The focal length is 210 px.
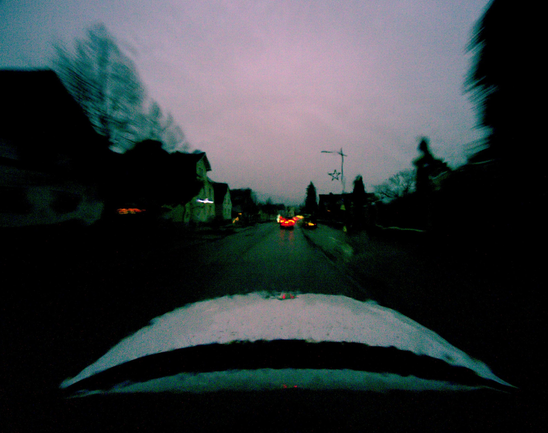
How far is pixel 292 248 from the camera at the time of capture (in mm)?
10133

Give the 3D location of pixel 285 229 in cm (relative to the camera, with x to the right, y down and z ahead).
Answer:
(100, 190, 2755)

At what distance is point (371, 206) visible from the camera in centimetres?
1526

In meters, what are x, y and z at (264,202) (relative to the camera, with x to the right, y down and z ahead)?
(-4.72, -4.22, 70.68)

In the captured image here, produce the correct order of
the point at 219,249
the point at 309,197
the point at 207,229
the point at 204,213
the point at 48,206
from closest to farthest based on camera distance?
the point at 219,249 < the point at 48,206 < the point at 207,229 < the point at 204,213 < the point at 309,197

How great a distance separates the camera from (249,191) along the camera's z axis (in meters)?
48.8

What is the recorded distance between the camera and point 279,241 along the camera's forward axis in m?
13.2

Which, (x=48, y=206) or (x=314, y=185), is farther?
(x=314, y=185)

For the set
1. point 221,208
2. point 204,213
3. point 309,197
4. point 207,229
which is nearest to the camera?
point 207,229

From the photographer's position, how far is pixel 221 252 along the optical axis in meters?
9.21

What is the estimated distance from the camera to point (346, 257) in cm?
738

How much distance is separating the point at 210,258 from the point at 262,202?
62944 mm

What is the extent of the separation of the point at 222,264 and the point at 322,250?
15.4 feet

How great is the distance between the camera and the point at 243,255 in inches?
325

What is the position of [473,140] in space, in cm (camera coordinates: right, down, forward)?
(419, -159, 440)

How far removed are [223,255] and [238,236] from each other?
9.13 metres

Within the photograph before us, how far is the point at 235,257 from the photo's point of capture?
25.8ft

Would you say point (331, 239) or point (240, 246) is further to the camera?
point (331, 239)

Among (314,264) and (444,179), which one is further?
(444,179)

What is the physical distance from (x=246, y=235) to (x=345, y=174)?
12.0 meters

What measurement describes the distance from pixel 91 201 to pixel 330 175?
21047 millimetres

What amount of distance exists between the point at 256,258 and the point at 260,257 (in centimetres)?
18

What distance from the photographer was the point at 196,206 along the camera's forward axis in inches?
1240
